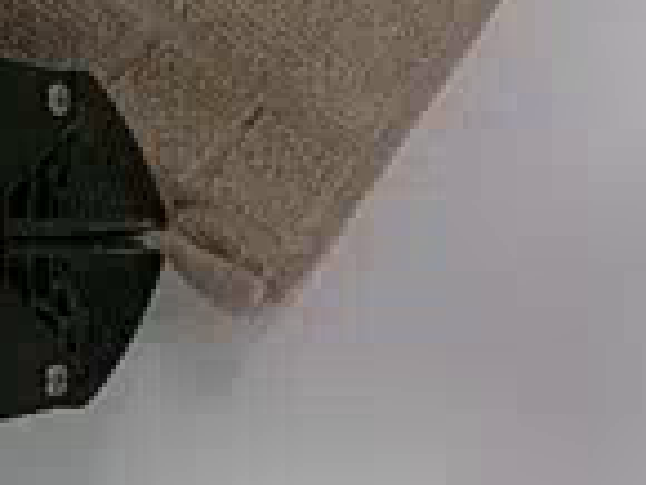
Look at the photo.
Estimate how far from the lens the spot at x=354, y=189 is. ~231 millimeters.
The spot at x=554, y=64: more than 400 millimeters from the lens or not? Nope.
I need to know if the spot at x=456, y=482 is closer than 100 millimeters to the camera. Nope.
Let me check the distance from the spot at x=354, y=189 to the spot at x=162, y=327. ~54 millimeters.
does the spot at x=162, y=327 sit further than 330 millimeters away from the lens Nope.
